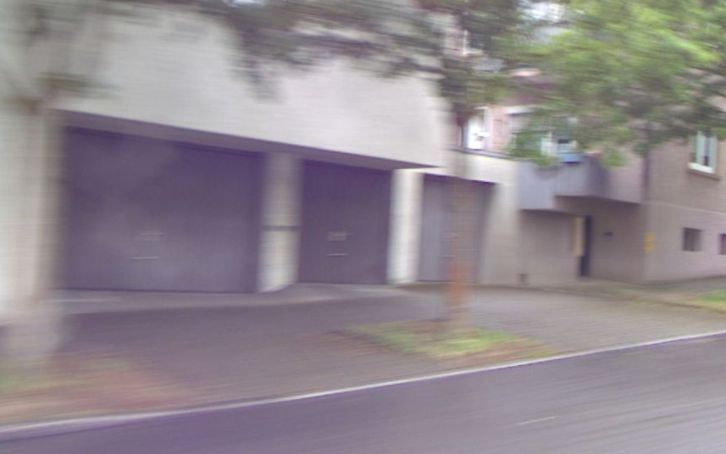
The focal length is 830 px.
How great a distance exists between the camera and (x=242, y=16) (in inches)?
327

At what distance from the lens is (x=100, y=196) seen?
41.8 ft

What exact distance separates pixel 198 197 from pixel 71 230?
7.52 ft

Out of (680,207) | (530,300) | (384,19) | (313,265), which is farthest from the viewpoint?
(680,207)

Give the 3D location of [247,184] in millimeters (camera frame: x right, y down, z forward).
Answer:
(-2042, -729, 14547)

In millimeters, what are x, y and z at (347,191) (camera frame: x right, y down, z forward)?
(-318, -659, 16092)

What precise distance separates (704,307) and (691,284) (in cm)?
314

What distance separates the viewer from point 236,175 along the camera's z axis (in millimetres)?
14412

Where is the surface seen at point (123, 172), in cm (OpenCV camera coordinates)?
(-384, -84, 1300)

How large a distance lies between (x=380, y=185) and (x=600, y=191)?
660 centimetres

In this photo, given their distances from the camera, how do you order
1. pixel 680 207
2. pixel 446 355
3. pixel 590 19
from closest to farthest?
1. pixel 446 355
2. pixel 590 19
3. pixel 680 207

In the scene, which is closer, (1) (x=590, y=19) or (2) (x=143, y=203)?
(1) (x=590, y=19)

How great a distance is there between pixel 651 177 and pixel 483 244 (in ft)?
14.4

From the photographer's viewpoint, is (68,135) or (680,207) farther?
(680,207)

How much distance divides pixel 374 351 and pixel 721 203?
1631 centimetres

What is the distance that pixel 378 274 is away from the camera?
54.8 feet

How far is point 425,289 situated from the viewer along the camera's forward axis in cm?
1499

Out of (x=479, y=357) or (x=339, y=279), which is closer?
(x=479, y=357)

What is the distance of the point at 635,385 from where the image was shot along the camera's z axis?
25.9 feet

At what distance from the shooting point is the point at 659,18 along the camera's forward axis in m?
12.3

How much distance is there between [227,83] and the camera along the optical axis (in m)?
12.5

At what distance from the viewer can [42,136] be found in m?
7.36

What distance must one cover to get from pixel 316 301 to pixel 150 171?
3408 mm
